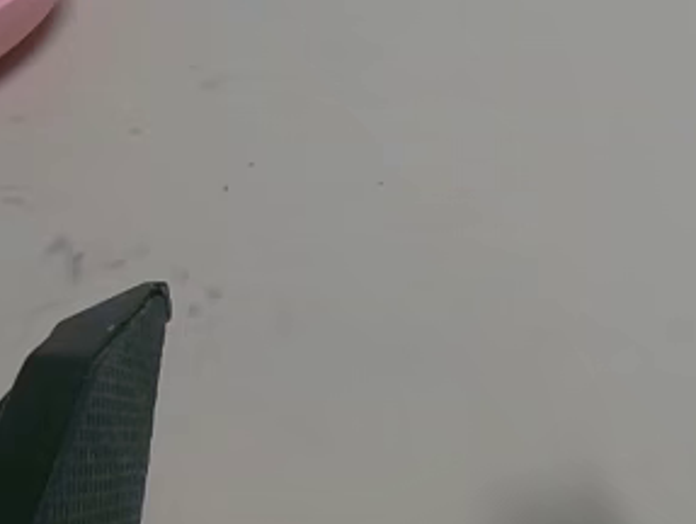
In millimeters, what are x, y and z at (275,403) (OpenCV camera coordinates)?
(-13, 26, 178)

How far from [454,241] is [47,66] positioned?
149 mm

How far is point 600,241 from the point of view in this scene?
21.0 centimetres

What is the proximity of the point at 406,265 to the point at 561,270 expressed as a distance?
0.109 feet

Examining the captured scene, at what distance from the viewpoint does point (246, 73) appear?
280mm

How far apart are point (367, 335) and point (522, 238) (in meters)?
0.046

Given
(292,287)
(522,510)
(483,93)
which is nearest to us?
(522,510)

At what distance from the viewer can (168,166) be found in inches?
9.63

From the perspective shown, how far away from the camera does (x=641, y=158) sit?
9.24 inches

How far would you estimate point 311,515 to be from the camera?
0.159 m

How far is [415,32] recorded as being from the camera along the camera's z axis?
11.66 inches

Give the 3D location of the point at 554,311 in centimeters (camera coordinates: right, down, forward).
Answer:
(4.2, 1.0, 19.4)

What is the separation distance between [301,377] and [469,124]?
98 millimetres

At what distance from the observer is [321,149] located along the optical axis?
9.71 inches

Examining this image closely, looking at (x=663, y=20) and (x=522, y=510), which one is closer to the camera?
(x=522, y=510)

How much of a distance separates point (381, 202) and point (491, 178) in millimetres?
28

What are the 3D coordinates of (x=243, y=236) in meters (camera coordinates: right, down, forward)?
(-0.024, -0.006, 0.219)

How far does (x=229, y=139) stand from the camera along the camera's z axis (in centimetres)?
25.3

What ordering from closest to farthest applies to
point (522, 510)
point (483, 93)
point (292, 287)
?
1. point (522, 510)
2. point (292, 287)
3. point (483, 93)

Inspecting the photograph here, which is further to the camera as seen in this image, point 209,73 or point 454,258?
point 209,73

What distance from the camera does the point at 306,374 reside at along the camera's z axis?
7.25 inches

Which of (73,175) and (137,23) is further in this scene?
(137,23)

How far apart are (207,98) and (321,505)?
0.146 m
